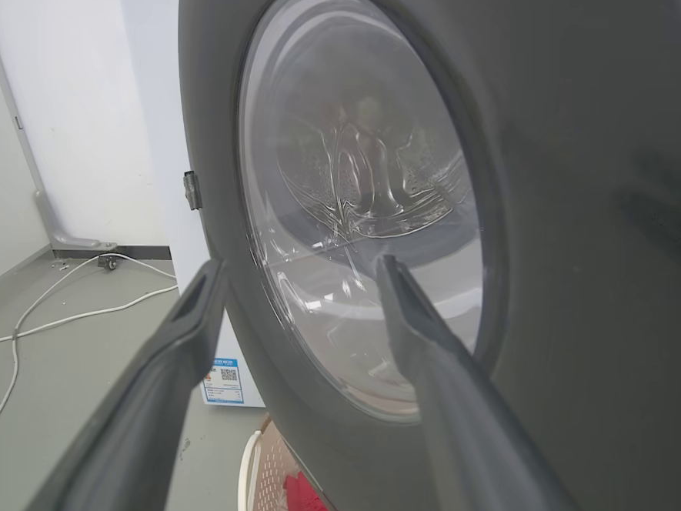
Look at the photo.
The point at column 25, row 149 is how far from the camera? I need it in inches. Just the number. 40
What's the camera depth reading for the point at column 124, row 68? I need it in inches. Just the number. 37
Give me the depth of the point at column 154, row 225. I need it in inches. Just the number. 46
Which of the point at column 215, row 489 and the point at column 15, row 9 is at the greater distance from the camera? point at column 15, row 9
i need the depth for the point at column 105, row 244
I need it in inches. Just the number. 46
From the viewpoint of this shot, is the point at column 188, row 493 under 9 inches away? No.
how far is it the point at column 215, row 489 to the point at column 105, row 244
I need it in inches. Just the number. 36
